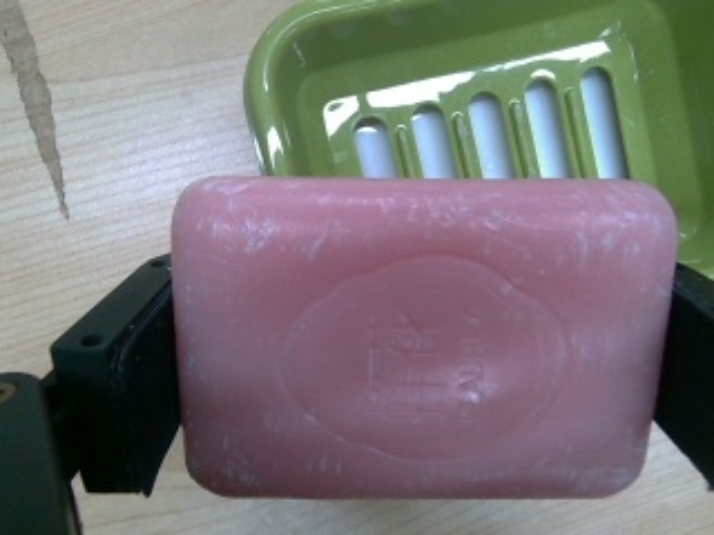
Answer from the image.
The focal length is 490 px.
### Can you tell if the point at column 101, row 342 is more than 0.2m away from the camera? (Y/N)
N

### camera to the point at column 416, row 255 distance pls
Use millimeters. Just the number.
70

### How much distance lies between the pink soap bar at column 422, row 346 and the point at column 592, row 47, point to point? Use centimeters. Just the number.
12.0

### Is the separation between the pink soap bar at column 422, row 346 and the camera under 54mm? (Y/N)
N

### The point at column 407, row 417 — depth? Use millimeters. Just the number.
76

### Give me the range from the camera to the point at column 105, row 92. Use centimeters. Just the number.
14.7

